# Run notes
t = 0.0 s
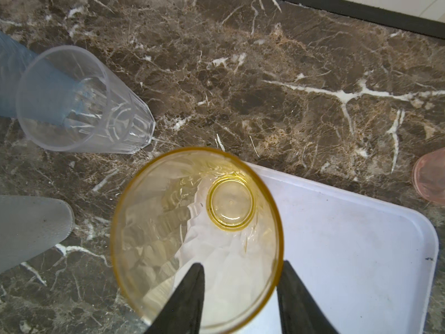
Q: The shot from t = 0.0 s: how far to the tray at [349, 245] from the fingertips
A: 17.7 centimetres
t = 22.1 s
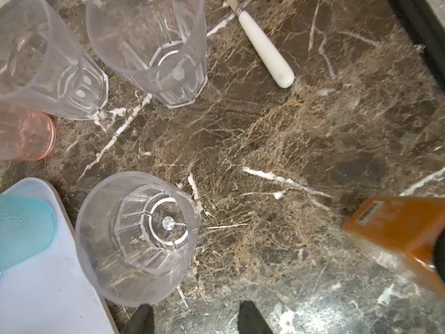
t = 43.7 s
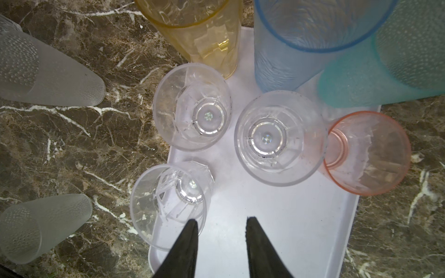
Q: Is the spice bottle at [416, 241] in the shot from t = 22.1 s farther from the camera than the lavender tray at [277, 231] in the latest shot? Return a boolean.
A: false
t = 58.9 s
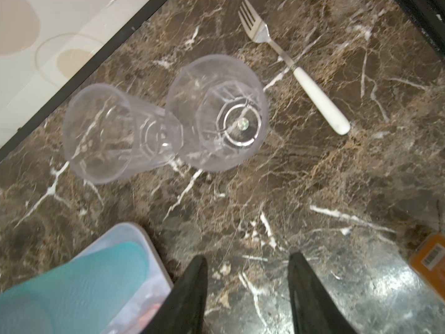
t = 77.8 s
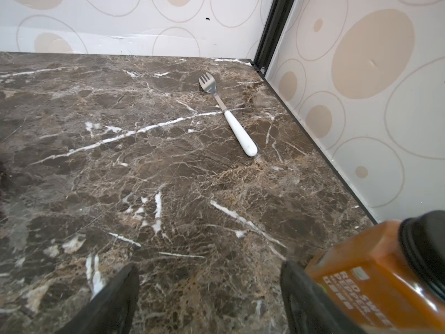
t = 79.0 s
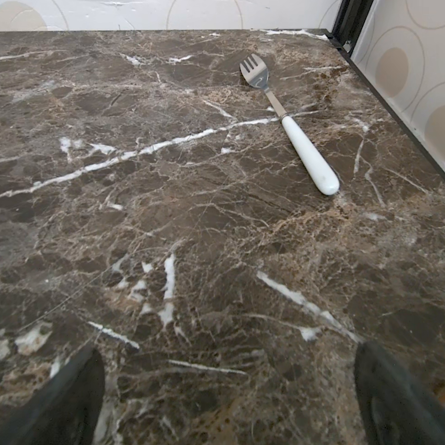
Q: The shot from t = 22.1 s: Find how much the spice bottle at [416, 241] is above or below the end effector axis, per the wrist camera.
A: 0.6 centimetres up
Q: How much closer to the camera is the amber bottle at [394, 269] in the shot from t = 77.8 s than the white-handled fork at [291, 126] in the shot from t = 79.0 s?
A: 17.1 centimetres
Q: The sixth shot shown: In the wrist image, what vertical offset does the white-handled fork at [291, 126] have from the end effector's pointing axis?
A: 0.9 centimetres up
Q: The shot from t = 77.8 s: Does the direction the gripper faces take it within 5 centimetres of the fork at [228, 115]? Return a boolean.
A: true
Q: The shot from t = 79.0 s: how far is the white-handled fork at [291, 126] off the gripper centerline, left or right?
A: 5.6 centimetres to the right
